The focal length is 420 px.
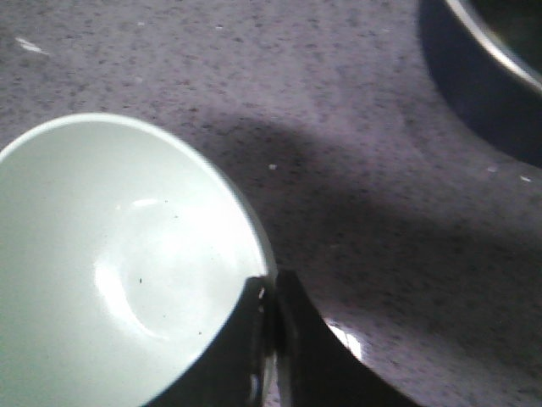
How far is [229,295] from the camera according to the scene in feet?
0.533

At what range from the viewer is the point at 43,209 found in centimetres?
16.0

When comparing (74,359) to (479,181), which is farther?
(479,181)

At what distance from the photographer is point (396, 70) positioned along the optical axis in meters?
0.228

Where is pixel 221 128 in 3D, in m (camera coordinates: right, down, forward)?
(-0.028, -0.039, 0.247)

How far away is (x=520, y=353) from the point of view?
20.0cm

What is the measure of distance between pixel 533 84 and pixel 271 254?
9.7 centimetres

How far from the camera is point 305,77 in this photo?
0.239m

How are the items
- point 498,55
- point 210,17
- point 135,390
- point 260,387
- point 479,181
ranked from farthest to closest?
point 210,17
point 479,181
point 135,390
point 498,55
point 260,387

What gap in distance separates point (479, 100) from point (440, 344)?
0.387 feet

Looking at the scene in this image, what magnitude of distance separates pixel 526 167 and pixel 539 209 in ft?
0.071

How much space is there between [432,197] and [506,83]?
0.261 feet

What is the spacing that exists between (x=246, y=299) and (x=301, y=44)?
18.3 centimetres

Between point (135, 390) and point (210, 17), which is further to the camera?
point (210, 17)

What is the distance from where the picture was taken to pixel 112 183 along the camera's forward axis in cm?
16.3

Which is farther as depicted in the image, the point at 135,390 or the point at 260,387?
the point at 135,390

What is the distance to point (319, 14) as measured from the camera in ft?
0.790

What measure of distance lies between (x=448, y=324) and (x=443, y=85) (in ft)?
0.387

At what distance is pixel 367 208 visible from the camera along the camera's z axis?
223mm

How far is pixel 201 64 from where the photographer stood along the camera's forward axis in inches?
10.01

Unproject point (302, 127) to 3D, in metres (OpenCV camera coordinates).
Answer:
(0.020, -0.037, 0.236)

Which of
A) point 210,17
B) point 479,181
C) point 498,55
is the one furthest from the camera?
point 210,17

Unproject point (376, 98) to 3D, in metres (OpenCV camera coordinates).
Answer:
(0.059, -0.052, 0.228)
